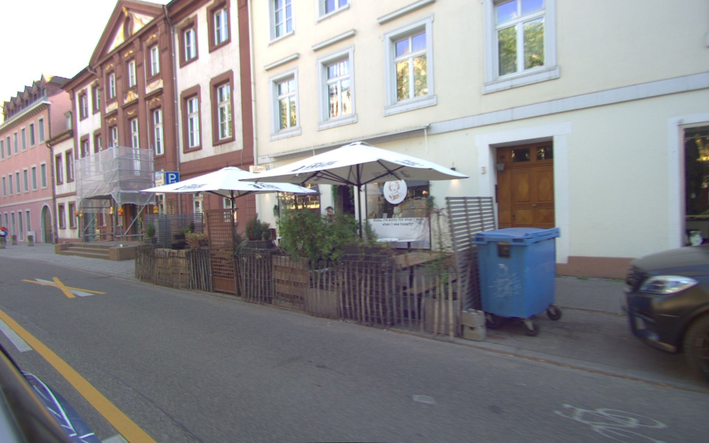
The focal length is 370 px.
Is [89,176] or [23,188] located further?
[23,188]

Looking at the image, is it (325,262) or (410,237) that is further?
(410,237)

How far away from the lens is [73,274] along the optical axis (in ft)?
41.9

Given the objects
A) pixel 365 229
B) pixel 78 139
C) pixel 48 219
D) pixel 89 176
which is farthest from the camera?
pixel 48 219

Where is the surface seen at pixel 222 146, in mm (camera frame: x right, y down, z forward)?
(-5225, -2965, 15261)

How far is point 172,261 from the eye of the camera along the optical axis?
927 centimetres

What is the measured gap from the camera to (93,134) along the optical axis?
2400cm

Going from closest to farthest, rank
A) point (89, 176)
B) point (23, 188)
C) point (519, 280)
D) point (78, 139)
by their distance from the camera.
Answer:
point (519, 280), point (89, 176), point (78, 139), point (23, 188)

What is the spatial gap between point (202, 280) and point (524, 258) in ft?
22.5

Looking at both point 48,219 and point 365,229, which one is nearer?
point 365,229

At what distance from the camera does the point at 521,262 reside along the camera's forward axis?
4543 mm

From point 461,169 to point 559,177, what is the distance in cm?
216

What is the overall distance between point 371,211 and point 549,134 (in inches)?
200

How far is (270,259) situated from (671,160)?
758 centimetres

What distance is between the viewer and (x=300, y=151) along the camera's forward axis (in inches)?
476

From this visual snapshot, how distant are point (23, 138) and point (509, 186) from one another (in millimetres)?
42038

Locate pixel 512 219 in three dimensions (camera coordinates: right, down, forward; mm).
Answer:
(4052, -17, 9123)

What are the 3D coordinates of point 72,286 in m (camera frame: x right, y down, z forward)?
(-7.59, 1.77, 10.13)

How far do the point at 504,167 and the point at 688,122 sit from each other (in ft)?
10.8

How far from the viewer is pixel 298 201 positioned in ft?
48.8

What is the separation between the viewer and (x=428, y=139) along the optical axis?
9645mm

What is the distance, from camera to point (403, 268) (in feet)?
16.6

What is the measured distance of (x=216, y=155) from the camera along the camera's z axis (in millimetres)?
15558
